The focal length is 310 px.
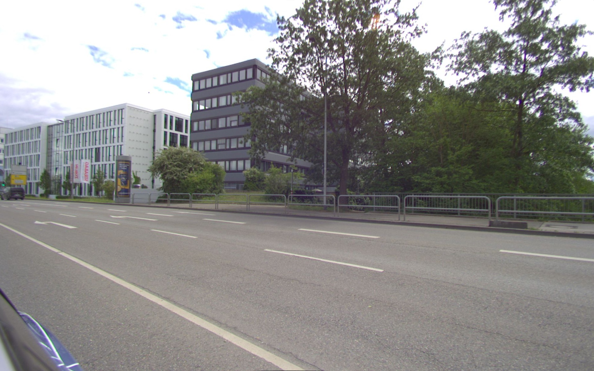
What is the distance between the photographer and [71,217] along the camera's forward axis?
17.3 metres

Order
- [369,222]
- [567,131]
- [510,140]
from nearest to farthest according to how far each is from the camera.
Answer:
[369,222], [567,131], [510,140]

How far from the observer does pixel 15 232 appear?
11.0 meters

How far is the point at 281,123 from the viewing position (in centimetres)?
2024

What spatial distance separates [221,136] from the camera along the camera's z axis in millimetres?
48061

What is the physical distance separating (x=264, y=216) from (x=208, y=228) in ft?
16.5

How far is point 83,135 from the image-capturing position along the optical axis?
226ft

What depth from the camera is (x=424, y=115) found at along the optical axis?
22.9 meters

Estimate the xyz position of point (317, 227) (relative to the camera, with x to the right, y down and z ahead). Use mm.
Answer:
(966, 1598, 11730)

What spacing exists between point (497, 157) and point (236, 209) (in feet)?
53.2

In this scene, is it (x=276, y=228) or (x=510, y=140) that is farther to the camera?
(x=510, y=140)

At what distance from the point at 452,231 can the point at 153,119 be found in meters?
67.3

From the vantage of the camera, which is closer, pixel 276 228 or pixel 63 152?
pixel 276 228

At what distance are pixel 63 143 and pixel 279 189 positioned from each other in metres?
68.1

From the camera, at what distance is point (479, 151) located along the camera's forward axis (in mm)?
20300

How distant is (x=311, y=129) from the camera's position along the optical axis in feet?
81.1

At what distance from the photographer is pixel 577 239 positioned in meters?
8.50

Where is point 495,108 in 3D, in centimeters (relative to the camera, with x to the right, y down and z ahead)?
(1294, -472, 1970)

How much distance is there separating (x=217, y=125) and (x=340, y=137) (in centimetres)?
3333

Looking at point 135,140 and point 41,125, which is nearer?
point 135,140

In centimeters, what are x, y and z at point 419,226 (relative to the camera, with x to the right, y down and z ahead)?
(474, 153, 1152)

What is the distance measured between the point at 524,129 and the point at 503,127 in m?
4.19

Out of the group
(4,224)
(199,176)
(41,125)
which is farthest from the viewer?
(41,125)
